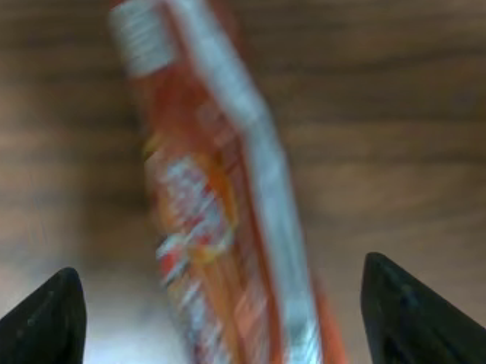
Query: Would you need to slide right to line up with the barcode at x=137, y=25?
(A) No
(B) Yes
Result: (A)
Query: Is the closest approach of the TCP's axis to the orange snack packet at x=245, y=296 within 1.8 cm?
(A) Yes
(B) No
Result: (B)
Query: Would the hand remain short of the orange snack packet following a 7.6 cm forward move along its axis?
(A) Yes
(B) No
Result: (B)
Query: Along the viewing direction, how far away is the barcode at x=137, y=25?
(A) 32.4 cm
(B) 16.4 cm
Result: (B)
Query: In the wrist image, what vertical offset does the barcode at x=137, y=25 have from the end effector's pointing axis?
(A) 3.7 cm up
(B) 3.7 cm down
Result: (A)
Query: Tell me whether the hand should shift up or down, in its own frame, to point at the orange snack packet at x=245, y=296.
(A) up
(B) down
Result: (B)
